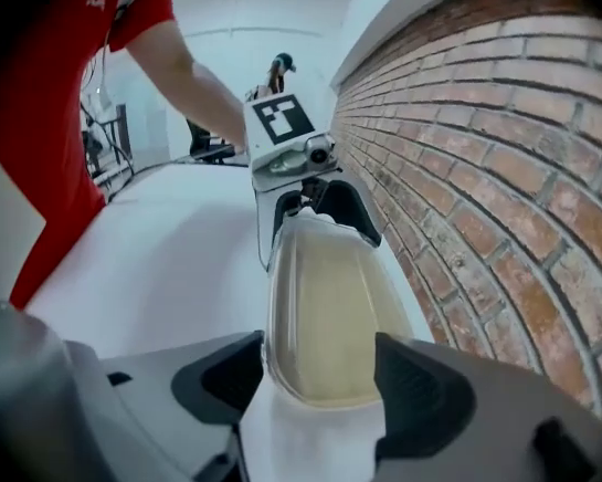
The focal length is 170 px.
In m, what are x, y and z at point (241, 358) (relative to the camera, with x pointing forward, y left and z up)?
(0.064, 0.028, -0.052)

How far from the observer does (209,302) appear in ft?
0.59

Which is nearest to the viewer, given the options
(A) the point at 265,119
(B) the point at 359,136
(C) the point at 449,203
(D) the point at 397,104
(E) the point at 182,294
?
(A) the point at 265,119

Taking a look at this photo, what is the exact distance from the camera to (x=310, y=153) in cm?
16.7

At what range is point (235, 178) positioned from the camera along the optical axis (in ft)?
1.39

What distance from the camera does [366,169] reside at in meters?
0.71

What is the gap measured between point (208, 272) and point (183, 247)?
68 millimetres

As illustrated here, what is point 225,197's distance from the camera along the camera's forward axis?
0.35m

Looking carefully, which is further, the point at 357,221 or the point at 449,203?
the point at 449,203

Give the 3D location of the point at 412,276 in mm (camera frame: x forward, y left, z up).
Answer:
(337, -260, -82)

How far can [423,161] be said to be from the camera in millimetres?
342

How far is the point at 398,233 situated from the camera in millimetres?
423

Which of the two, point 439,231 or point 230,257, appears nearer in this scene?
point 230,257

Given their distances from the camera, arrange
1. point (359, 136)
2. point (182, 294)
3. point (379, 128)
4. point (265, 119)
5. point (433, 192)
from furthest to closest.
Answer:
point (359, 136) → point (379, 128) → point (433, 192) → point (182, 294) → point (265, 119)

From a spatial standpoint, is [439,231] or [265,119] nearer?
[265,119]

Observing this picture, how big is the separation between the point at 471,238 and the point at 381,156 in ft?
1.62

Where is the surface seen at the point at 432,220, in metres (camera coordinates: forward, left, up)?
(0.301, -0.283, 0.049)

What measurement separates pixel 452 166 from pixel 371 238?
0.28 m

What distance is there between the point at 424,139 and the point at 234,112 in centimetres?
44.2

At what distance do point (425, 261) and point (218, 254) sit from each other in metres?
0.40

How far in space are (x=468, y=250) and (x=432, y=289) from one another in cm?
10.8

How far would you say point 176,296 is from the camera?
174 millimetres

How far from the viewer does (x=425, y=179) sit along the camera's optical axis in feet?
1.09
